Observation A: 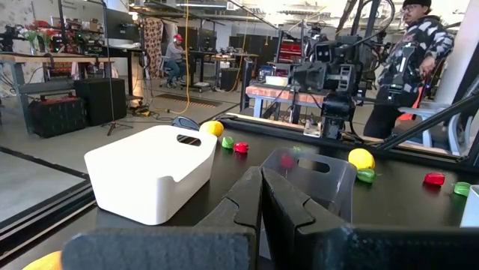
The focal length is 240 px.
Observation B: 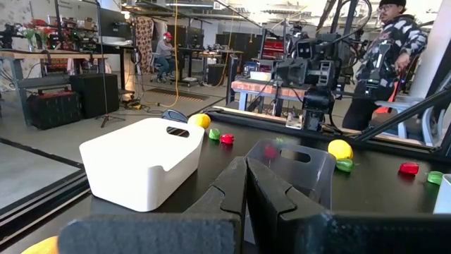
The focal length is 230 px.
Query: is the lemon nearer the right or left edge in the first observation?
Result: Right.
